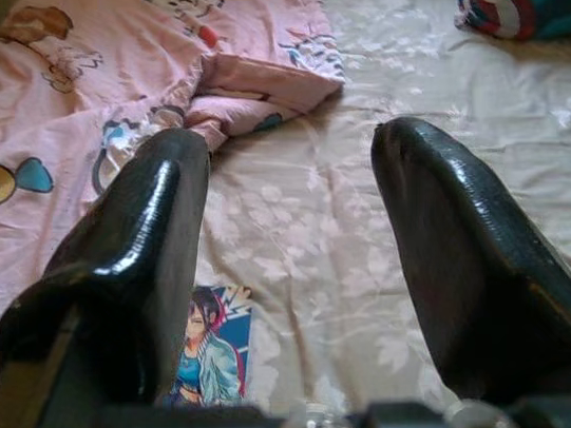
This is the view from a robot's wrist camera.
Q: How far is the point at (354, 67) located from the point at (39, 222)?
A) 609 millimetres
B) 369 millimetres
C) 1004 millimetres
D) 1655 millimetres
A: A)
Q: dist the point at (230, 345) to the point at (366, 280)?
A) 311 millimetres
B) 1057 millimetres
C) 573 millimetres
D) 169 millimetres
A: D)
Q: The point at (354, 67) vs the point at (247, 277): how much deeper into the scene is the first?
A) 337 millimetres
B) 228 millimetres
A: A)
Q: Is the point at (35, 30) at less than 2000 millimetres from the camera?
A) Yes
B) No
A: A)
